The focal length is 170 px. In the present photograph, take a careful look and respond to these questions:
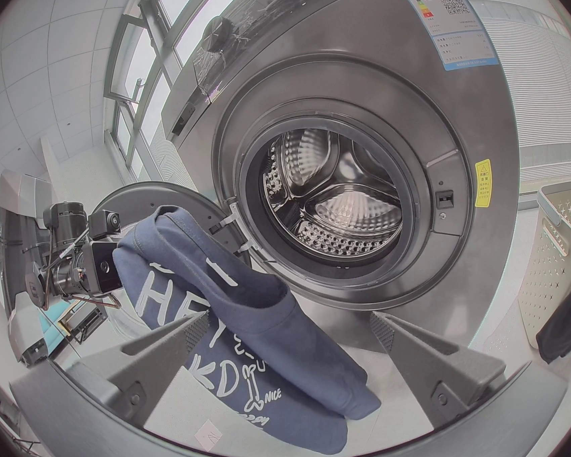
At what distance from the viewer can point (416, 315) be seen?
0.267 m

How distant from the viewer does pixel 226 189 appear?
37.4 cm

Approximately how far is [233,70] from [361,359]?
2.398 ft

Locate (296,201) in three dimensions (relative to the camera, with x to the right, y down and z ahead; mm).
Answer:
(42, -99, 645)

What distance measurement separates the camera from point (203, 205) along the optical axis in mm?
352

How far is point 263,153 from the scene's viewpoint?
0.303m

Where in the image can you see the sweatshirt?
[245, 325]

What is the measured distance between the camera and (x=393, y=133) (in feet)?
0.525

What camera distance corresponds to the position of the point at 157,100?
1374 millimetres

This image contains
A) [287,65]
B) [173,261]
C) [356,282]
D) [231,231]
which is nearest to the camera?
[173,261]

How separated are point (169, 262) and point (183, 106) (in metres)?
0.320

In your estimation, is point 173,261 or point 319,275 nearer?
point 173,261

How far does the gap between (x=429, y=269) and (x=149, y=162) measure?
3.126 metres

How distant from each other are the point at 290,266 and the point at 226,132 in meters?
0.306

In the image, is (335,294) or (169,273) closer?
(169,273)

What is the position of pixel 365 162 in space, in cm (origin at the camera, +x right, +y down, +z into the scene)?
(22.1, -18.3, 44.2)

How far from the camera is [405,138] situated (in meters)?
0.157

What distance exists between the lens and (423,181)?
169 mm
